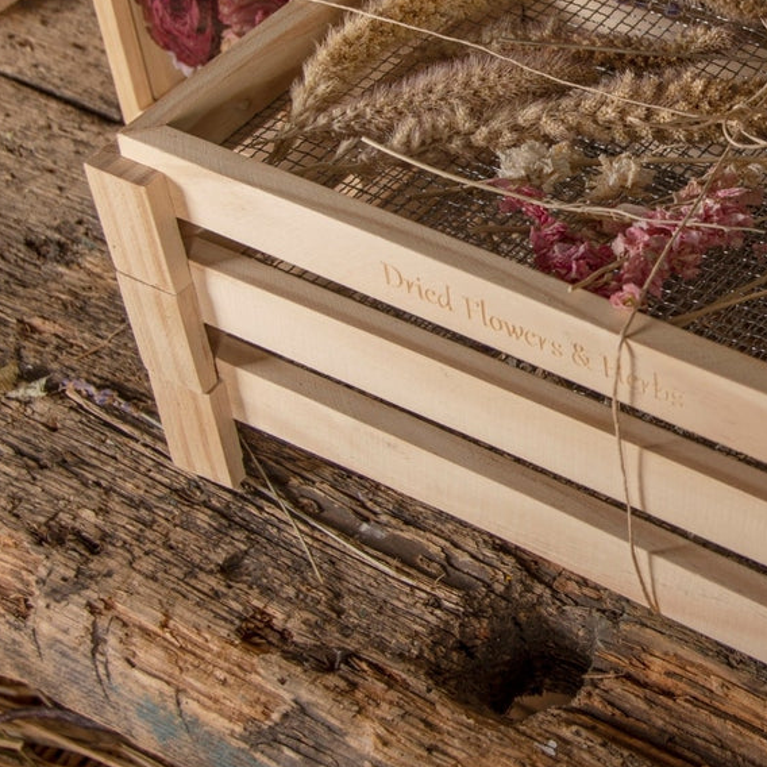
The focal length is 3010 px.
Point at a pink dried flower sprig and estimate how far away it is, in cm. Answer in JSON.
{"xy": [639, 241], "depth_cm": 91.8}
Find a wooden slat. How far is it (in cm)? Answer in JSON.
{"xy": [581, 338], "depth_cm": 87.9}
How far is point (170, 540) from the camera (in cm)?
100.0
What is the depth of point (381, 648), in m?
0.96
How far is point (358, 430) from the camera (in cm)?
97.5
